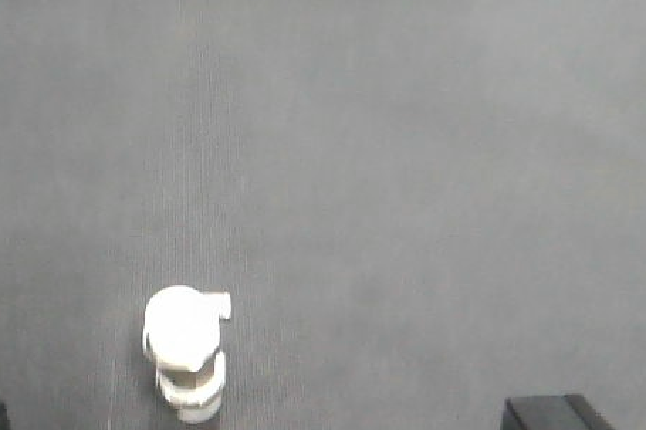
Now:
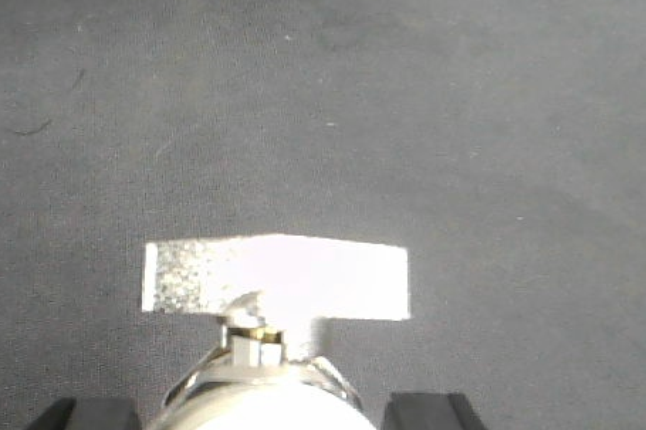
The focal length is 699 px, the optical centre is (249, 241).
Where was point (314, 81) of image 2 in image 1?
[337, 25]
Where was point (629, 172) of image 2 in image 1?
[644, 109]
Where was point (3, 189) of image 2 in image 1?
[33, 103]
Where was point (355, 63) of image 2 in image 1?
[378, 11]
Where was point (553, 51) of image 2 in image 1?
[572, 7]
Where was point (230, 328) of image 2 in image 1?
moved
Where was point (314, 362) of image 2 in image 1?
moved
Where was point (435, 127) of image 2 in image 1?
[453, 66]
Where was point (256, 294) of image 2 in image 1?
moved
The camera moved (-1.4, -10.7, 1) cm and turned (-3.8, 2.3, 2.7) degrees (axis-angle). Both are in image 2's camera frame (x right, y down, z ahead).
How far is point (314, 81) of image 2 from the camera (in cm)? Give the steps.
In image 1: (337, 25)
Lens distortion: small
Without the rotation = (337, 25) rotated by (3.8, -2.3, -2.7) degrees = (299, -29)
Disparity in y = -29 - 81 = -110 px
Pixels from centre = -29 - 241 = -270 px
Depth = (focal length * move down - pixels from centre * move ahead) / disparity = (699 * (-10.7) - (-270) * 1) / (-110) = (-7479.3 - (-270)) / (-110) = -7209.3 / (-110) = 65.5 cm
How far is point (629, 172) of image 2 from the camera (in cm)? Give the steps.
In image 1: (644, 109)
Lens distortion: small
Without the rotation = (644, 109) rotated by (3.8, -2.3, -2.7) degrees = (606, 46)
Disparity in y = 46 - 172 = -126 px
Pixels from centre = 46 - 241 = -195 px
Depth = (focal length * move down - pixels from centre * move ahead) / disparity = (699 * (-10.7) - (-195) * 1) / (-126) = (-7479.3 - (-195)) / (-126) = -7284.3 / (-126) = 57.8 cm
